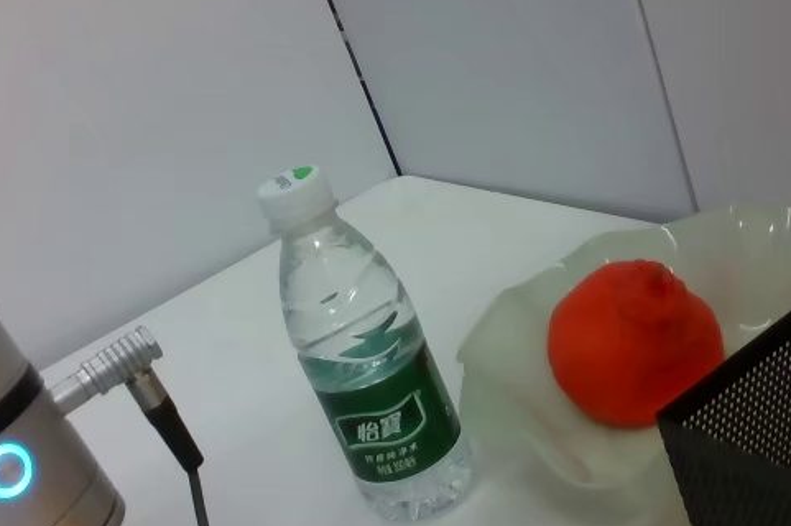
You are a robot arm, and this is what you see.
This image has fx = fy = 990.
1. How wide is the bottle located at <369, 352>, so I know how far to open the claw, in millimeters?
59 millimetres
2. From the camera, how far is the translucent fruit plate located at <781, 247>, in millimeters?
517 millimetres
